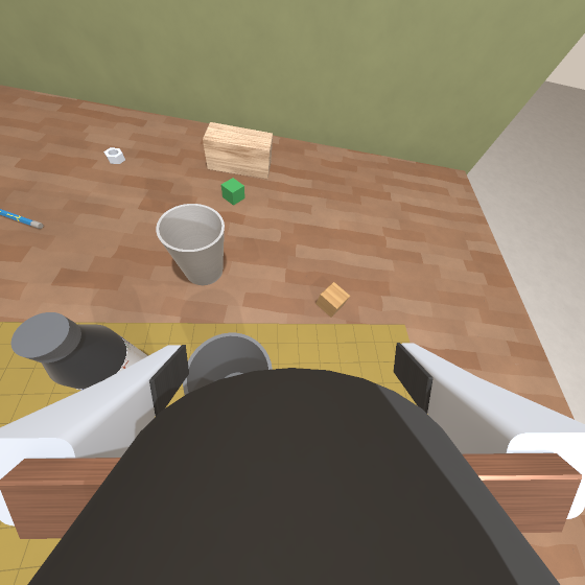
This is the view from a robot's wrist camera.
Which is nearer to us in this shot, the pencil located at (21,219) or point (581,583)? Answer: point (581,583)
From the camera, how far is the nut located at (115,156)? Answer: 437mm
Work out how far point (581,583) is from the block located at (332,299). Answer: 379mm
Measure the straight-line distance from the bottle located at (73,349) to the pencil located at (21,219). Answer: 340mm
Report the depth value at the block located at (332,299). Answer: 336mm
Of the cup located at (225,359) and the cube located at (233,191), which is a longer way from the camera? Answer: the cube
Is it more than 400mm from the camera to the bottle located at (73,349)? Answer: no
What depth does the camera see point (179,232) at? Answer: 320mm
